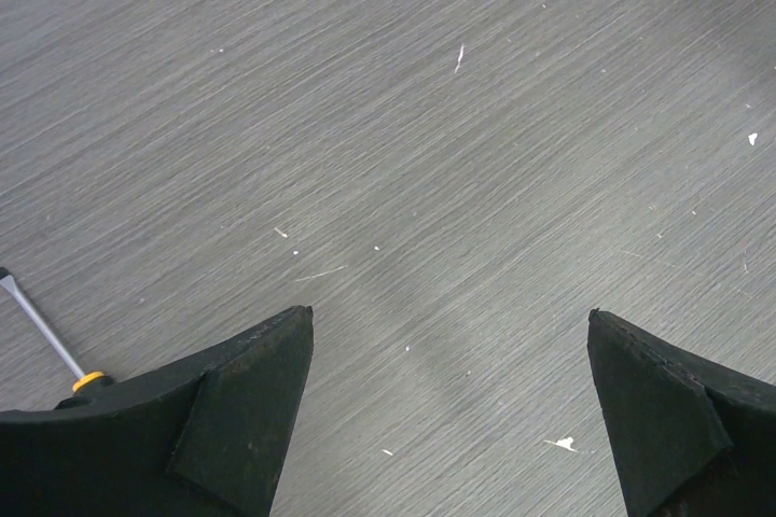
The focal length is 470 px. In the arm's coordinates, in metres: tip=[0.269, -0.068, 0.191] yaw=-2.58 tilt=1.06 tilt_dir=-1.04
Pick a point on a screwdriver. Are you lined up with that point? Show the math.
Screwdriver: at (86, 381)
Where the gripper would land, going straight down: (435, 334)
Offset right in the picture ≈ -0.216 m
Offset up in the picture ≈ -0.032 m
Picture right, in the arm's axes = (cos(yaw), sin(yaw)) = (cos(-2.58), sin(-2.58)) = (-0.846, -0.533)
Picture up, in the arm's axes = (-sin(yaw), cos(yaw)) = (0.533, -0.846)
Move = offset right × picture right + offset up × picture up = -0.216 × (-0.846, -0.533) + (-0.032) × (0.533, -0.846) = (0.166, 0.142) m
Target = tip + move = (0.269, -0.068) + (0.166, 0.142) = (0.435, 0.074) m
Distance to move = √(0.166² + 0.142²) = 0.218 m
Lined up (within 0.02 m)? 0.218 ≥ 0.02, so no
